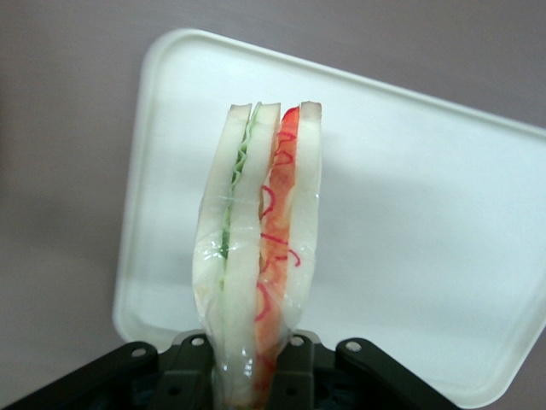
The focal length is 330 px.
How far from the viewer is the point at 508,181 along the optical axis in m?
0.272

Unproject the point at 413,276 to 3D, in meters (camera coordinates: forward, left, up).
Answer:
(0.296, -0.124, -0.060)

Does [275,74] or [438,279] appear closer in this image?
[275,74]

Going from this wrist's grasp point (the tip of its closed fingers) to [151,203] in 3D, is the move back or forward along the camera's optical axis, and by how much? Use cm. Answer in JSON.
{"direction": "forward", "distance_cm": 10.2}

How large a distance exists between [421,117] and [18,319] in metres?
0.385

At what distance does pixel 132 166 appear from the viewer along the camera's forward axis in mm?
258

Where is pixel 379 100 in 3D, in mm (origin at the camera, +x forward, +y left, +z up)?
(248, -78, 82)

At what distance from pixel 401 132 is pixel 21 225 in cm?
31.5

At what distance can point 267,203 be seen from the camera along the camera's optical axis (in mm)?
126

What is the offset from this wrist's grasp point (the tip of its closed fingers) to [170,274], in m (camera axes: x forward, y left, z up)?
(0.123, 0.079, -0.004)

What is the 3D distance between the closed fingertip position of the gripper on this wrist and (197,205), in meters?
0.129

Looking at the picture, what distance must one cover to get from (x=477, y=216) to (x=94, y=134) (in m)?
0.318

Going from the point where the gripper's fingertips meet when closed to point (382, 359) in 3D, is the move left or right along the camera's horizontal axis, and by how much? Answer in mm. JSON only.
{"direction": "right", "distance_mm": 47}

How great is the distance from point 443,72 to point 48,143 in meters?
0.303

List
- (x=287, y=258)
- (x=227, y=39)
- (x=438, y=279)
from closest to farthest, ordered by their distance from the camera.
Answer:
1. (x=287, y=258)
2. (x=227, y=39)
3. (x=438, y=279)

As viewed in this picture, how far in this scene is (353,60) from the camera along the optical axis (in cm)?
24.0

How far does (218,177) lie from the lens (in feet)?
0.438

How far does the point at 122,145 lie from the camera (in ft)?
0.830

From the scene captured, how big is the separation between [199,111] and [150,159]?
5.3cm

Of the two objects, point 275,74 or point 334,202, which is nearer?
point 275,74

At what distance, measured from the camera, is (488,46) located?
0.787 feet

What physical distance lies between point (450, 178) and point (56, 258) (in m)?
0.336

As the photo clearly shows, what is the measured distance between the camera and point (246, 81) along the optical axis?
24.1cm

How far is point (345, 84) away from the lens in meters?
0.244

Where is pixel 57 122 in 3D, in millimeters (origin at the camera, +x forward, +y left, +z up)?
(247, 163, 65)

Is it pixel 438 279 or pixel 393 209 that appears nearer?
pixel 393 209

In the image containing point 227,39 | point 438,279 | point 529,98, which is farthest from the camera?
point 438,279
